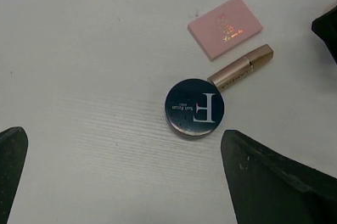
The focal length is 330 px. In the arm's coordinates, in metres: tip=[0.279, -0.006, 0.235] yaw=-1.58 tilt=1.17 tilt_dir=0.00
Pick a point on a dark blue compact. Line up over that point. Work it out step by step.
Dark blue compact: pixel (194, 108)
Where the gripper would land: (138, 171)
Gap right in the picture ≈ 0.060 m
Gap up in the picture ≈ 0.065 m
Picture right, in the arm's axes = (cos(yaw), sin(yaw)) = (cos(-1.58), sin(-1.58)) = (-0.009, -1.000)
Picture up, in the arm's axes = (-sin(yaw), cos(yaw)) = (1.000, -0.009)
Move = gap right × picture right + gap up × picture up = 0.060 × (-0.009, -1.000) + 0.065 × (1.000, -0.009) = (0.064, -0.061) m
Goal = tip + move = (0.279, -0.006) + (0.064, -0.061) = (0.343, -0.067) m
Distance to move = √(0.064² + (-0.061)²) = 0.088 m
Lined up to begin with (within 0.02 m)? 0.088 ≥ 0.02, so no
